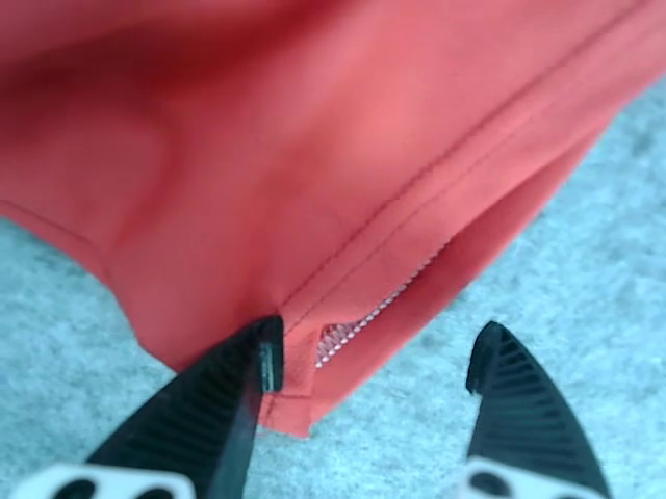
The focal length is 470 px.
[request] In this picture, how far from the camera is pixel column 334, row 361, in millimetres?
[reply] About 137 millimetres.
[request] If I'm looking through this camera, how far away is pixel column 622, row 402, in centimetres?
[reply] About 14.4 centimetres.
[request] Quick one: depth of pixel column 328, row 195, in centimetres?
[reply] About 12.1 centimetres.
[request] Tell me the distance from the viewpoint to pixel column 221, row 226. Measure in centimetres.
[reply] About 12.2 centimetres.
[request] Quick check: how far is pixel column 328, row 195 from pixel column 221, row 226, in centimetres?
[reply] About 2.9 centimetres.
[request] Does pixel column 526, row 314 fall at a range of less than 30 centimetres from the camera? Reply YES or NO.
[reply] YES.
